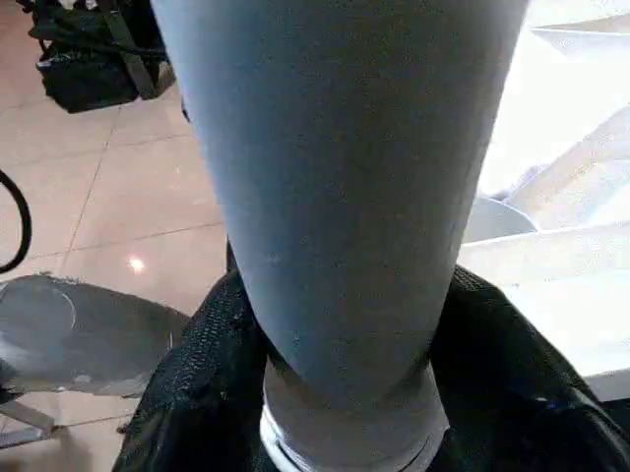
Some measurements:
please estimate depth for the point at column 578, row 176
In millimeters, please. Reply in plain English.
Along the camera's viewing axis, the point at column 578, row 176 is 238mm out.

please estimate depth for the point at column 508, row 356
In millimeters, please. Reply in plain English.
Along the camera's viewing axis, the point at column 508, row 356 is 71mm out.

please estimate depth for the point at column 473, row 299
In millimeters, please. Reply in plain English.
Along the camera's viewing axis, the point at column 473, row 299 is 81mm out.

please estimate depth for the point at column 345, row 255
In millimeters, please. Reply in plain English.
Along the camera's viewing axis, the point at column 345, row 255 is 61mm out.

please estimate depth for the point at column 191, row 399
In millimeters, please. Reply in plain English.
Along the camera's viewing axis, the point at column 191, row 399 is 64mm out.

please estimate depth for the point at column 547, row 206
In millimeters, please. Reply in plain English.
Along the camera's viewing axis, the point at column 547, row 206 is 231mm out.

